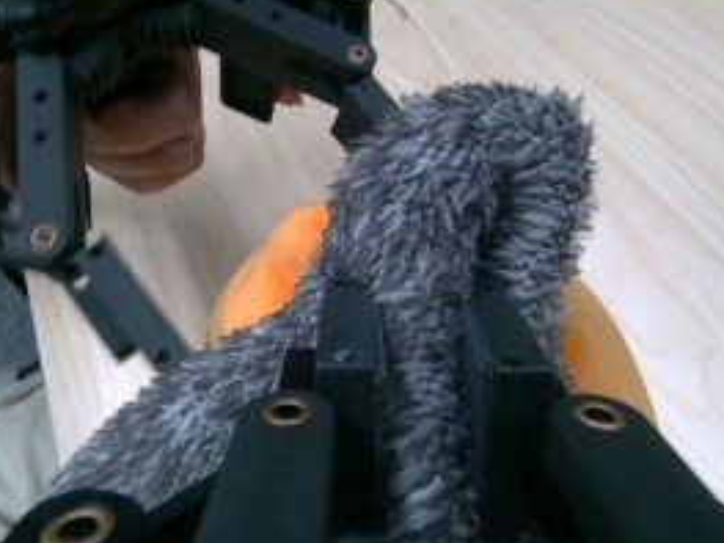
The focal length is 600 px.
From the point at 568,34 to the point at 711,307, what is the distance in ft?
0.636

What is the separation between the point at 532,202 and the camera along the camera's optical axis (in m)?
0.108

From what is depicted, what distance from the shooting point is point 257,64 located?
0.526 ft

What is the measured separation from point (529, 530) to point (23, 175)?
0.406 feet

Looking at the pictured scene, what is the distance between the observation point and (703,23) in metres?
0.354

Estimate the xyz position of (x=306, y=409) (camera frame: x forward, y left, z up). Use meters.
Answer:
(0.069, 0.006, -0.016)

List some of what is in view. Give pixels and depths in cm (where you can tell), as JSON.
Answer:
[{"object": "grey cloth", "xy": [469, 175], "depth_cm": 9.9}, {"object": "orange plush", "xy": [268, 274]}]

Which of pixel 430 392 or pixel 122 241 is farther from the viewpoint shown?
pixel 122 241

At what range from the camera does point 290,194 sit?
12.11 inches

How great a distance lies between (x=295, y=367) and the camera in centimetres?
8.4

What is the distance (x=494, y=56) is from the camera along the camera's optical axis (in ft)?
1.166

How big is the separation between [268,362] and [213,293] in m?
0.189

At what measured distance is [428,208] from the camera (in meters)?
0.096

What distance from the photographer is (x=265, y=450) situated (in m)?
0.062

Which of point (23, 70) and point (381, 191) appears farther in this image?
point (23, 70)

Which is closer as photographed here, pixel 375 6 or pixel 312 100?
pixel 312 100

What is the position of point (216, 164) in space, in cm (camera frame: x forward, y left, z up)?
(32.5, 8.0, 5.9)

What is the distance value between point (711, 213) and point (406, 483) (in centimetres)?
25.7
